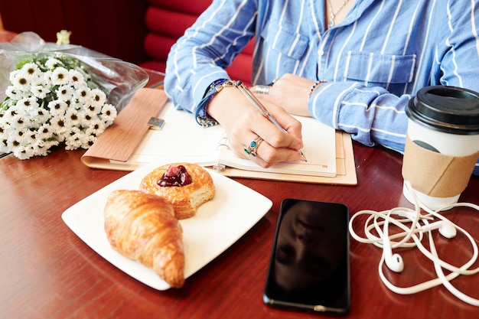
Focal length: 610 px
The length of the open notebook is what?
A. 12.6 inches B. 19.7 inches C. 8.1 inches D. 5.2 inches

A

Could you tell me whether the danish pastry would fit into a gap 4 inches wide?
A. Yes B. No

A

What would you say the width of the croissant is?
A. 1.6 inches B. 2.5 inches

B

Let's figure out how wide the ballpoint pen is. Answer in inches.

0.3 inches

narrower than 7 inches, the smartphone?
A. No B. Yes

B

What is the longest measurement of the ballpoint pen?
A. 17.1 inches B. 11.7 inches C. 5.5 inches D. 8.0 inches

C

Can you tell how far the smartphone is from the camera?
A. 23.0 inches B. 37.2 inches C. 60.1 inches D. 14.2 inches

A

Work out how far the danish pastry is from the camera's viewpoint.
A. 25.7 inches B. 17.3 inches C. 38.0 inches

A

